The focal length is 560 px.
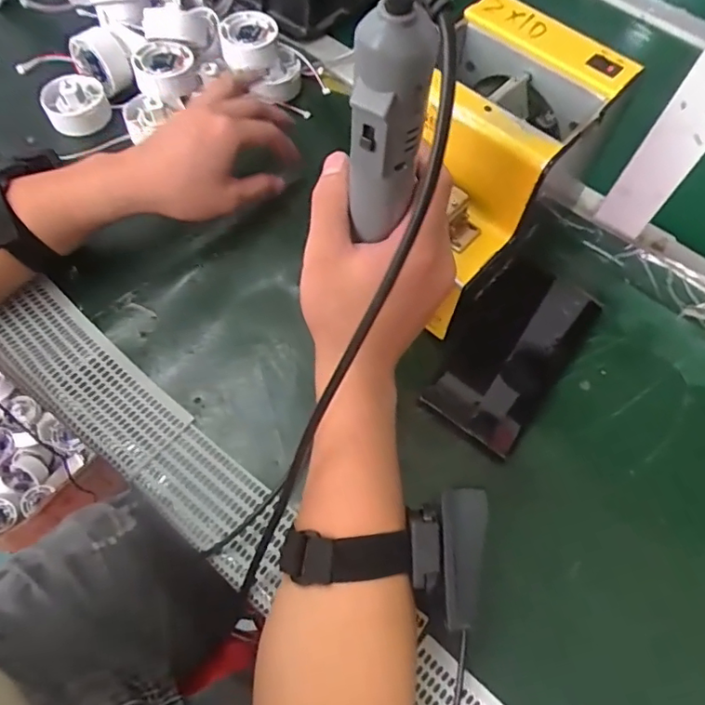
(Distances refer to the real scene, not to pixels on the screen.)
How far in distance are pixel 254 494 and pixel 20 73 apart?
496mm

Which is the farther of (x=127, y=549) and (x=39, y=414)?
(x=39, y=414)

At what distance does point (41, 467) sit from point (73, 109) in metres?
0.626

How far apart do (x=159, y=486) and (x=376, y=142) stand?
0.845 ft

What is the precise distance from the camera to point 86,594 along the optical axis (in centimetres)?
49.5

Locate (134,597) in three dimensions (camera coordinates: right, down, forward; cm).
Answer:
(-19.7, 22.2, 50.9)

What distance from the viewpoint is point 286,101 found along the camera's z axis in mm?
570

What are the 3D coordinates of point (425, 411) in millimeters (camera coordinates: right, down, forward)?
(53, 43, 412)

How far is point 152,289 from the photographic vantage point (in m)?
0.440

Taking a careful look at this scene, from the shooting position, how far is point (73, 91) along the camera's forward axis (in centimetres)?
51.3

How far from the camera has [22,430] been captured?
3.087 ft

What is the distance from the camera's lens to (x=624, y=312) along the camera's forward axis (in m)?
0.462

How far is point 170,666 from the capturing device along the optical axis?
484 mm

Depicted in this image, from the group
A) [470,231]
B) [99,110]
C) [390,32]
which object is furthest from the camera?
[99,110]

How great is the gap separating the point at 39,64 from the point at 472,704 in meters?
0.668

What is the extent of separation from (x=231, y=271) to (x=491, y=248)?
0.664 ft

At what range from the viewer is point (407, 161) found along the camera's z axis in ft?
0.861

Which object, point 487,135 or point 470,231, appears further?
point 470,231

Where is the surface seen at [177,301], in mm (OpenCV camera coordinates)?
(-134, -39, 432)

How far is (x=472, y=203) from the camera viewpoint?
38.1 centimetres

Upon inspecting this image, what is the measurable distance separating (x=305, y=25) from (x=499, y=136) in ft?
1.258

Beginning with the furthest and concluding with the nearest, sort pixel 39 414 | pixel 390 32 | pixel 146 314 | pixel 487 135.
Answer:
pixel 39 414, pixel 146 314, pixel 487 135, pixel 390 32

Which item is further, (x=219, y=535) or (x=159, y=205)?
(x=159, y=205)
